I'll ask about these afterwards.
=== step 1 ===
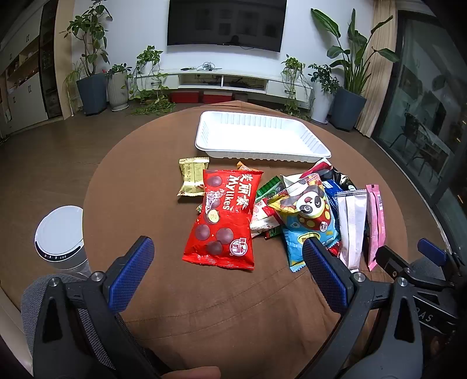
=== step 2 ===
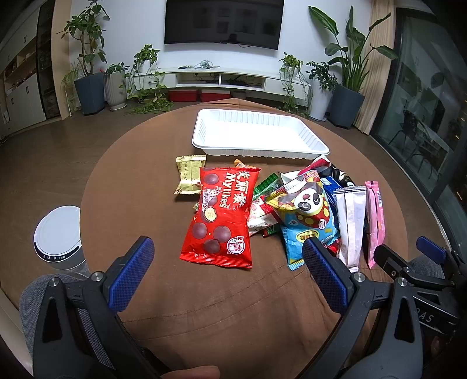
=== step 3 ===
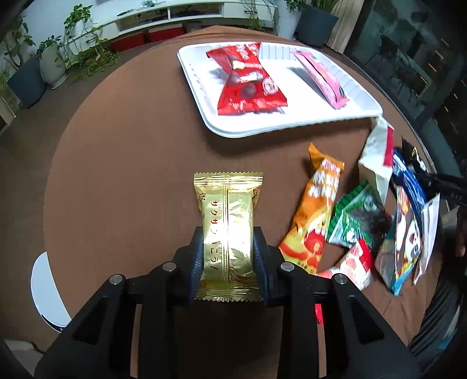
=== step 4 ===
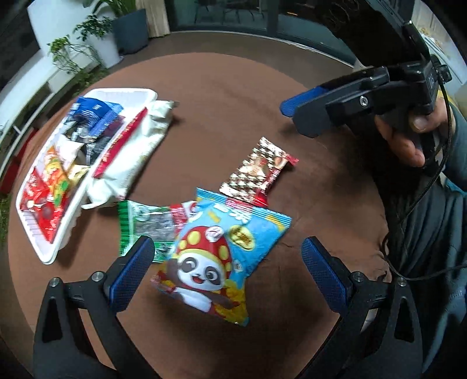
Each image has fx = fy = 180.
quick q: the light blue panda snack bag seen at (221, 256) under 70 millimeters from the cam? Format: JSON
{"estimate": false}

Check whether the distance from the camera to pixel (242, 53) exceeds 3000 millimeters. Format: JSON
{"estimate": false}

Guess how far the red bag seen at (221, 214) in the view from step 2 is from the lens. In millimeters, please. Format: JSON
{"estimate_mm": 221}

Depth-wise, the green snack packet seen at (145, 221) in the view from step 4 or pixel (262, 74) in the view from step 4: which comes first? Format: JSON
{"estimate": "green snack packet seen at (145, 221) in the view from step 4"}

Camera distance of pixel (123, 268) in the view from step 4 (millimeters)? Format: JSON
{"estimate_mm": 70}

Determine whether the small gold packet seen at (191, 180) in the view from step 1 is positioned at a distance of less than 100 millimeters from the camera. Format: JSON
{"estimate": false}

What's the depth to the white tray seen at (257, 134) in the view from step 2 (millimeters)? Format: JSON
{"estimate_mm": 486}

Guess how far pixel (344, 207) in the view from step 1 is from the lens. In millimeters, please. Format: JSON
{"estimate_mm": 233}

